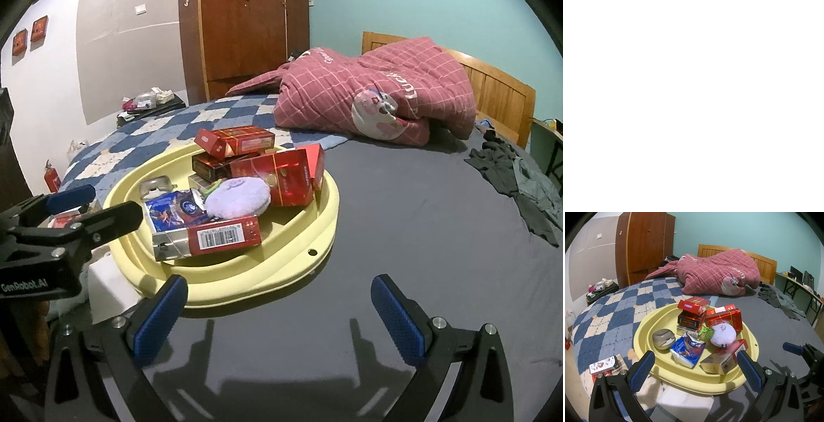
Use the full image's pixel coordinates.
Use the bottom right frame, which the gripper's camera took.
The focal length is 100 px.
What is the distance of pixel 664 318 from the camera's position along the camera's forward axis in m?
0.275

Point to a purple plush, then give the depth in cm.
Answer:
(722, 335), 19.1 cm

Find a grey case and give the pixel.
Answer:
(663, 339)

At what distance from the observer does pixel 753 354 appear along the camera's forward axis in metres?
0.170

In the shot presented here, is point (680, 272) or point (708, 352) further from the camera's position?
point (680, 272)

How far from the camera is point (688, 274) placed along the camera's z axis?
0.488 m

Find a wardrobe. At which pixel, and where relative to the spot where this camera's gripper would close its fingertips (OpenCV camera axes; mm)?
[642,244], offset (-730, -1135, 801)

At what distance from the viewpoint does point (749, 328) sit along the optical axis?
1.003 feet

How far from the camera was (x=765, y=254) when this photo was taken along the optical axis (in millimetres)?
1052

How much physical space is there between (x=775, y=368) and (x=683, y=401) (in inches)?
9.19

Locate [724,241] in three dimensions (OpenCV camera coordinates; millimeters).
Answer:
(553, -1562, 1378)

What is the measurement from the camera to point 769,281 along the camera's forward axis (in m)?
1.302

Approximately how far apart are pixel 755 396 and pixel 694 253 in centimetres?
211.9

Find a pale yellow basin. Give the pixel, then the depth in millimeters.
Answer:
(640,328), 209 millimeters

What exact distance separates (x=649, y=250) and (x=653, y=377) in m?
1.641

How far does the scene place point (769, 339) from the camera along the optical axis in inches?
10.33

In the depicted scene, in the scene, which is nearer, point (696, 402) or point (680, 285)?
point (696, 402)

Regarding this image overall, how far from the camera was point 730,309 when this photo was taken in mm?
247

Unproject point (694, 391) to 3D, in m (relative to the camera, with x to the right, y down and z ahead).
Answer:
(0.000, 0.098, 0.122)

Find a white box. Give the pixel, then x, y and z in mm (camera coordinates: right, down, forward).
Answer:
(686, 401), at (-14, 124, 125)

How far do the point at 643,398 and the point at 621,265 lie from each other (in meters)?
1.578

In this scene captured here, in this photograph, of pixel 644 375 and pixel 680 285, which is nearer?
pixel 644 375

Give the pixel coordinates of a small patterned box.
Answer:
(603, 364)
